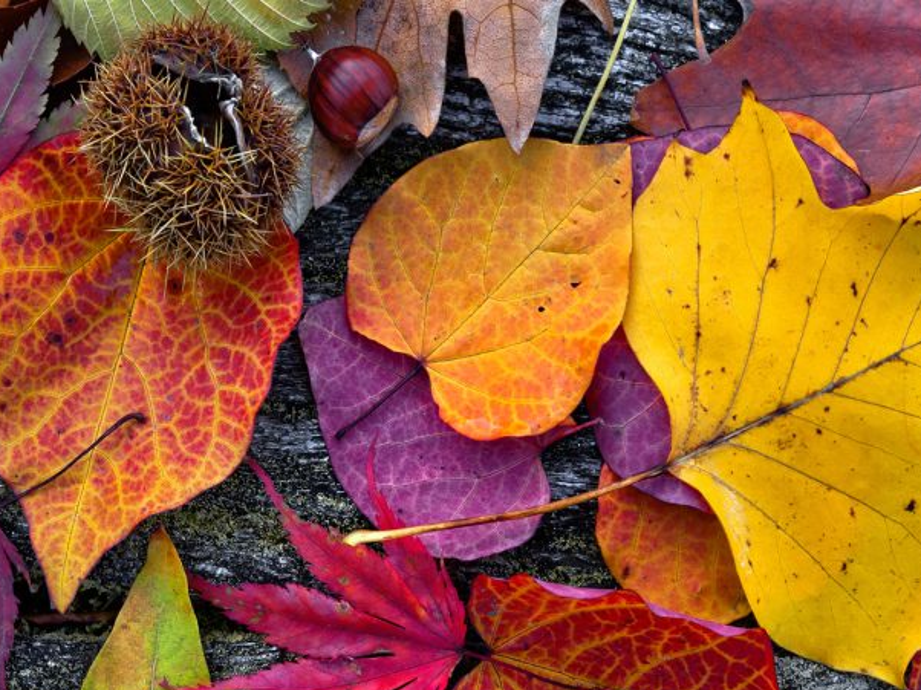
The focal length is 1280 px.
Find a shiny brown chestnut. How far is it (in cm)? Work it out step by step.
Location: (354, 95)
Endpoints: (352, 45), (354, 149)
Size in pixels = √((354 - 352)² + (149 - 45)²) = 104 px
Physical size ≈ 2.8 cm
Depth = focal length · physical size / size in pixels = 1280 · 2.8 / 104 = 34.5 cm
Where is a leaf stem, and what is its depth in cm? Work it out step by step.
Location: (501, 516)
Endpoints: (348, 542), (672, 465)
Size in pixels = √((672 - 348)² + (542 - 465)²) = 333 px
Physical size ≈ 8.8 cm
Depth = focal length · physical size / size in pixels = 1280 · 8.8 / 333 = 33.8 cm
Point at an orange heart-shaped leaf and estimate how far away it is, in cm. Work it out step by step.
Location: (103, 355)
Endpoints: (39, 150), (155, 510)
Size in pixels = √((155 - 39)² + (510 - 150)²) = 378 px
Physical size ≈ 10.2 cm
Depth = focal length · physical size / size in pixels = 1280 · 10.2 / 378 = 34.5 cm
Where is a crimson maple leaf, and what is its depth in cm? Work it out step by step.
Location: (348, 632)
Endpoints: (196, 591), (462, 638)
Size in pixels = √((462 - 196)² + (638 - 591)²) = 270 px
Physical size ≈ 7.4 cm
Depth = focal length · physical size / size in pixels = 1280 · 7.4 / 270 = 35.1 cm
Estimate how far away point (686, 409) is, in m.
0.352
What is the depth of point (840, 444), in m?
0.350
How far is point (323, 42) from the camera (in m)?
0.358
